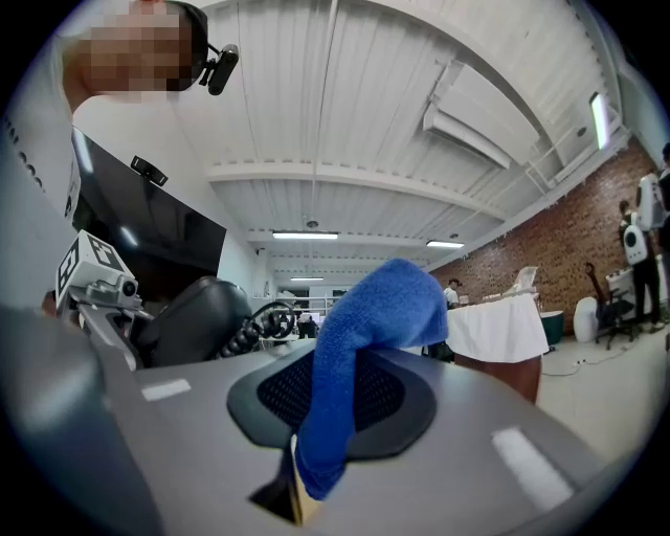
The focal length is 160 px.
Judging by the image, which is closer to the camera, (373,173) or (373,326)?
(373,326)

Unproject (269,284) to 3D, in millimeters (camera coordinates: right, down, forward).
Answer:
(-1809, 524, 4104)

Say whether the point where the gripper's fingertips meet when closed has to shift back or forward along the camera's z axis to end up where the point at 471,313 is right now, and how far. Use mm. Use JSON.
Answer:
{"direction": "forward", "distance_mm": 404}

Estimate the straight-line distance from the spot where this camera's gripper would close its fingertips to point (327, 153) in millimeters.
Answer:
2066

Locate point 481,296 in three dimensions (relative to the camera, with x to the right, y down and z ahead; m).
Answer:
(3.498, 0.770, 3.006)

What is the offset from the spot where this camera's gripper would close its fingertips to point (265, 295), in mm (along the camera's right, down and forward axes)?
(-1705, 693, 3507)

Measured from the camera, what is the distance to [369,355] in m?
0.080

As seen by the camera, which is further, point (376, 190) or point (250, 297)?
point (250, 297)

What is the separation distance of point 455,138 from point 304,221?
8.627ft

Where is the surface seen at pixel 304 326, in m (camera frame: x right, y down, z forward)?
(-0.824, 1.576, 3.887)

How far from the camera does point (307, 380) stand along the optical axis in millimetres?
80

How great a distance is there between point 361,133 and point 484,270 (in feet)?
12.986

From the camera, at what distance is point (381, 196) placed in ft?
7.639

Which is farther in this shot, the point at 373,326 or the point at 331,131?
the point at 331,131

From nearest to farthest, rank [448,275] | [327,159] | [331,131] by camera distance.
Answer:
[331,131] → [327,159] → [448,275]

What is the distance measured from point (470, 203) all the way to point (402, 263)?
3205mm

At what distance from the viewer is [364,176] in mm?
1845

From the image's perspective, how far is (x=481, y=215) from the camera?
2.453m

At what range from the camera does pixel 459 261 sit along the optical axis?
3.782 m

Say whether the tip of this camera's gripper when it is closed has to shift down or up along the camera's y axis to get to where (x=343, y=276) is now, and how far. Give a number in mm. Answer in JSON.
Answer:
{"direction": "down", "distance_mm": 296}

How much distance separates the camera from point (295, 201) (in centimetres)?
242.2

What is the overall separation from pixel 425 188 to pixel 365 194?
88.9 cm

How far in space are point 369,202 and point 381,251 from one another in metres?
1.958

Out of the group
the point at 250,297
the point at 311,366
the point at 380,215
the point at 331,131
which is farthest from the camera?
the point at 250,297

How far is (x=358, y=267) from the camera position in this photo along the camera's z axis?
14.833ft

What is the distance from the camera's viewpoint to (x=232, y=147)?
139.7cm

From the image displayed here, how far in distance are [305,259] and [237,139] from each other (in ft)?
10.483
